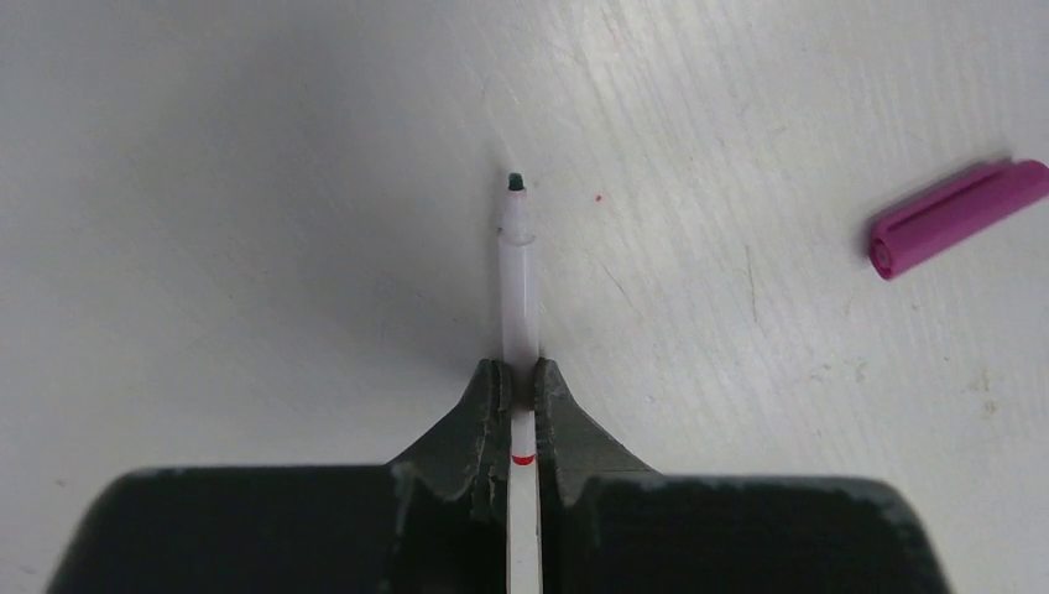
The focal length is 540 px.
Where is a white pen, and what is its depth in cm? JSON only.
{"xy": [518, 293], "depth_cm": 13.5}
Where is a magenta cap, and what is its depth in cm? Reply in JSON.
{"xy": [919, 229], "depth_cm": 13.2}
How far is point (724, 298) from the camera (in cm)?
14.6
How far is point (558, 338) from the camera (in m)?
0.15
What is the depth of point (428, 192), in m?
0.13
